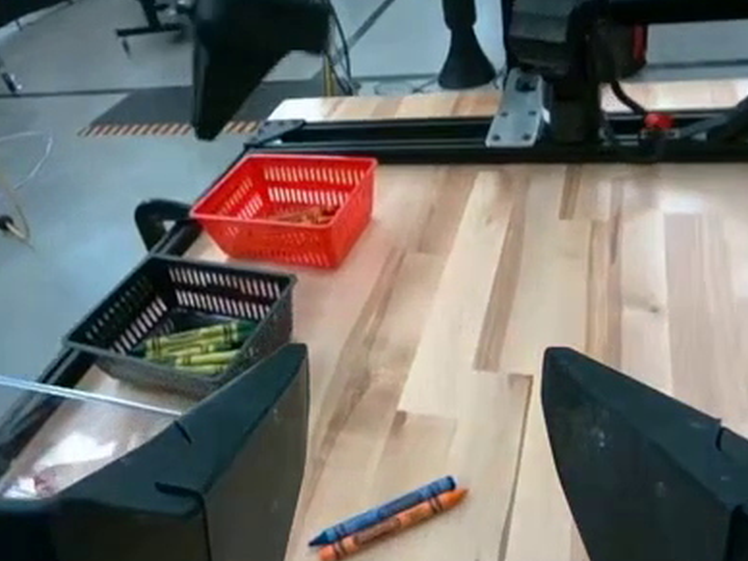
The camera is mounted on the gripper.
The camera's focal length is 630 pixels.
How far is the orange crayon at pixel (440, 502) from where the picture was taken, in cm?
=> 36.3
To center the blue crayon at pixel (355, 525) on the gripper's axis, what sideways and vertical motion is required, in cm? Use signs: + is right and down.
=> (-2.0, 21.0)
Is it an upward or downward move in the gripper's image to point at the orange crayon at pixel (440, 502)?
=> down
How far is the blue crayon at pixel (355, 525) beyond where the jaws currently end, along the gripper axis, in cm?
=> 19.1
In order to align with the orange crayon at pixel (440, 502), should the arm translate left or right?
=> right
